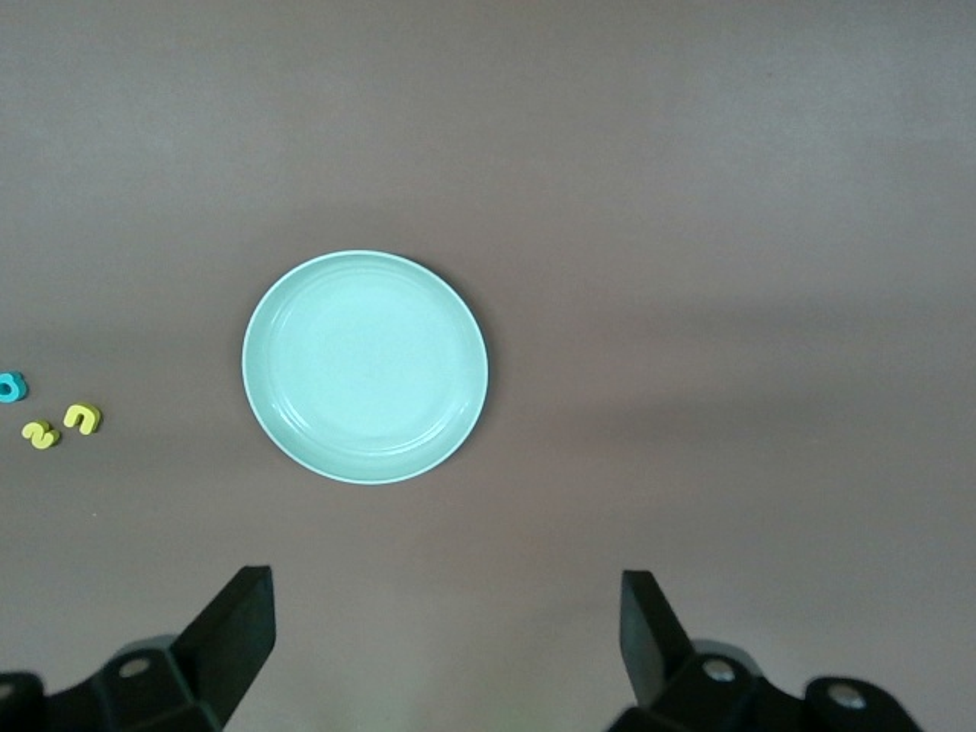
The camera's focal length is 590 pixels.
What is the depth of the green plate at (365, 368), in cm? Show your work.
Physical size ≈ 19.9 cm
Edges: (243, 367), (487, 367)
Size in pixels = 487 - 243 = 244 px
Depth = focal length × physical size / size in pixels = 590 × 19.9 / 244 = 48.1 cm
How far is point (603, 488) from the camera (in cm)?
54.4
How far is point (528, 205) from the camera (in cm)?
47.3
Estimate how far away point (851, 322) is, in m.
0.506
